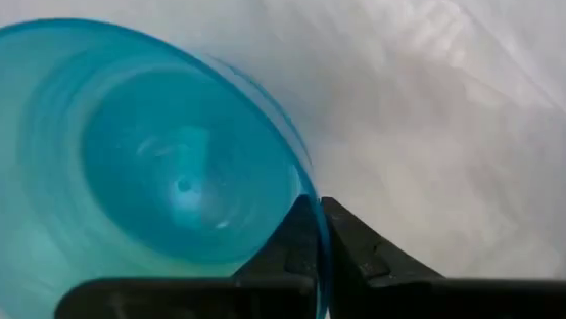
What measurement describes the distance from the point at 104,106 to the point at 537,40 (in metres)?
0.17

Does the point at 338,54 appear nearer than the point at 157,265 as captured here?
Yes

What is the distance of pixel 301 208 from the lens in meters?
0.09

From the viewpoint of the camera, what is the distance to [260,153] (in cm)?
13.4

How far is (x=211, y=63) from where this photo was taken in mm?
123

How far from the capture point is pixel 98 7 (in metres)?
0.12

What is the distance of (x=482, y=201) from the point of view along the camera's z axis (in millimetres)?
141

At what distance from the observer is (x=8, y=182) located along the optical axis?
126 mm

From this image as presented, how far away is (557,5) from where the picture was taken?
11.2cm

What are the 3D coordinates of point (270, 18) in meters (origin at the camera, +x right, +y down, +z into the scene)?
(-0.005, -0.051, 0.117)

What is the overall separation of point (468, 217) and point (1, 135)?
0.626ft

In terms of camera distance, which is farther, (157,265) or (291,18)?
(157,265)

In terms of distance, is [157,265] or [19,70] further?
[157,265]

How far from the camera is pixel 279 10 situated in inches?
4.56

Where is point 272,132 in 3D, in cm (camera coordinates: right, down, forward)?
(-0.4, -1.1, 13.1)

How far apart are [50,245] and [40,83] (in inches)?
2.61

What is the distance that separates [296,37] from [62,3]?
0.281 feet

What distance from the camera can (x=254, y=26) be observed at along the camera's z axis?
118mm

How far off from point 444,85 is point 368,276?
3.72 inches

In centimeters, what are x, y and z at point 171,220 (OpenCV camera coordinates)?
(-4.9, 2.7, 14.4)

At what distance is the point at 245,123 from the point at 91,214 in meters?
0.08
